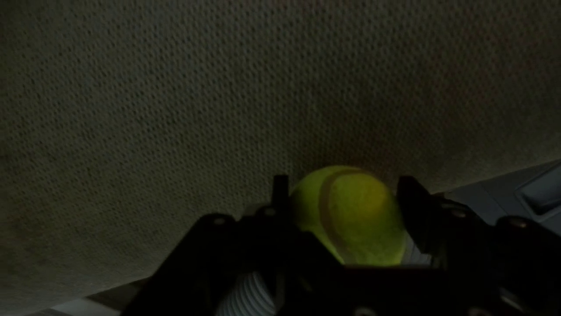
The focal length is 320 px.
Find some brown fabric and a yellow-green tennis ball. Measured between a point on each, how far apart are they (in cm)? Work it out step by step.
Brown fabric: pixel (174, 100), depth ≈ 15.6 cm
Yellow-green tennis ball: pixel (343, 202), depth ≈ 14.3 cm
Gap across the image ≈ 9.3 cm
Depth gap = 15.6 - 14.3 = 1.3 cm
Straight-line distance = sqrt(gap across the image^2 + depth gap^2) = sqrt(9.3^2 + 1.3^2) = 9.4 cm
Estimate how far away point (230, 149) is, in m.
0.170
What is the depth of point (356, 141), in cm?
17.1
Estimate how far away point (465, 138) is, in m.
0.178
